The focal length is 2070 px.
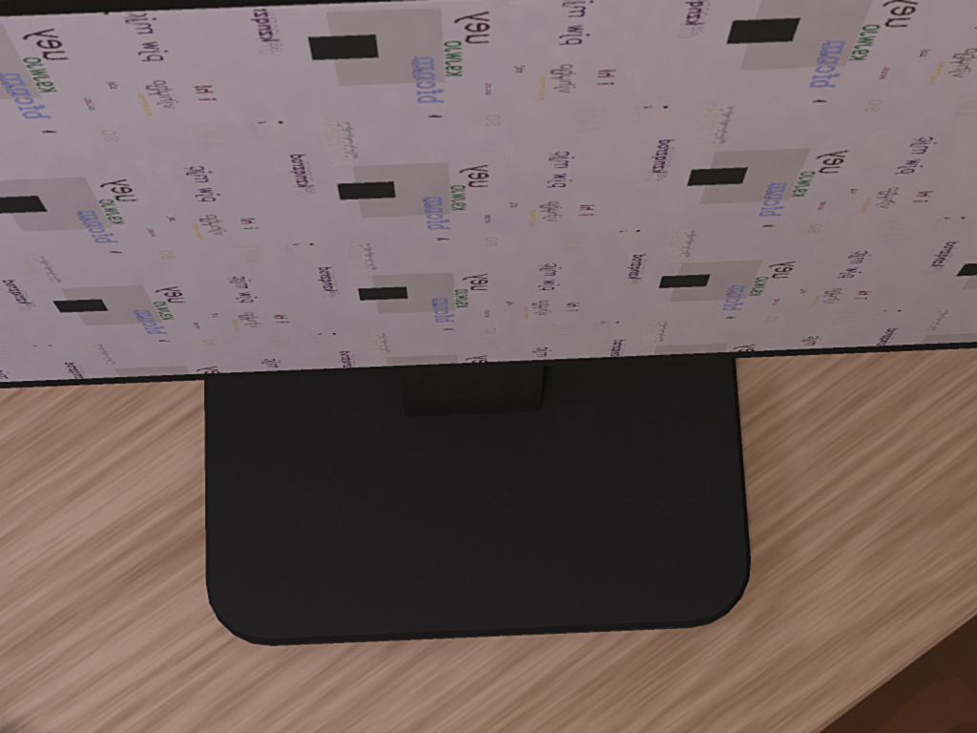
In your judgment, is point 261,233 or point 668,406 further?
point 668,406

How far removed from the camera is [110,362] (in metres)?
0.711

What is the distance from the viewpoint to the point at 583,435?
846mm

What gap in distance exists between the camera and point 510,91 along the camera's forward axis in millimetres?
493

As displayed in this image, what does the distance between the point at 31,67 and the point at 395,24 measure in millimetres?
85

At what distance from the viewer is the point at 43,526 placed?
33.32 inches

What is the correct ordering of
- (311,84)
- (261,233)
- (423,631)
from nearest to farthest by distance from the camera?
(311,84), (261,233), (423,631)

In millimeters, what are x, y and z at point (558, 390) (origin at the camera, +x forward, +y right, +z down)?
(851, 29, 10)

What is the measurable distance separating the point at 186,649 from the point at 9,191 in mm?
330

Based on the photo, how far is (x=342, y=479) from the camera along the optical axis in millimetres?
841

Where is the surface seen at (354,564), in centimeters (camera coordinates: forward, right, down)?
(83.2, -5.4, 8.0)

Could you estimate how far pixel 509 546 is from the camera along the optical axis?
2.738 ft

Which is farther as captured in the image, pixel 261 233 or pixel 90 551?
pixel 90 551

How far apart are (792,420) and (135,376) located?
0.925ft

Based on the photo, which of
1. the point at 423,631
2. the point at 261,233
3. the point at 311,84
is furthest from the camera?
the point at 423,631

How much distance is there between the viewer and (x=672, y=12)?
1.490ft

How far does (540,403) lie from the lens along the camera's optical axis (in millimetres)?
850

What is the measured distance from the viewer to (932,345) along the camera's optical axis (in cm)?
73.8

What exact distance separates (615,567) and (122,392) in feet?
0.712

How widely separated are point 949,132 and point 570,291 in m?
0.157

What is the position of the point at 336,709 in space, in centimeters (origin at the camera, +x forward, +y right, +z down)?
(82.7, -6.1, 13.7)

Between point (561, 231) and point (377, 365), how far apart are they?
5.96 inches
